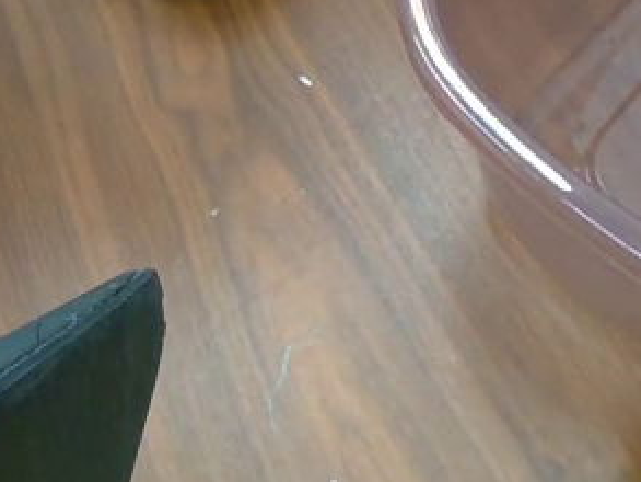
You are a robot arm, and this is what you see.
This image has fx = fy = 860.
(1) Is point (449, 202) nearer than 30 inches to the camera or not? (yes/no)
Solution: Yes.
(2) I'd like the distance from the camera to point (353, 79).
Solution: ~18.5 inches.
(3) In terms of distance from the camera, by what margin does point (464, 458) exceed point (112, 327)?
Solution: ~9.9 inches.
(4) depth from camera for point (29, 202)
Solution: ~18.9 inches.
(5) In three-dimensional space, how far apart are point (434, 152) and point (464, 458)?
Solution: ~6.1 inches.
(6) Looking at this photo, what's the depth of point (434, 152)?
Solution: ~17.4 inches.
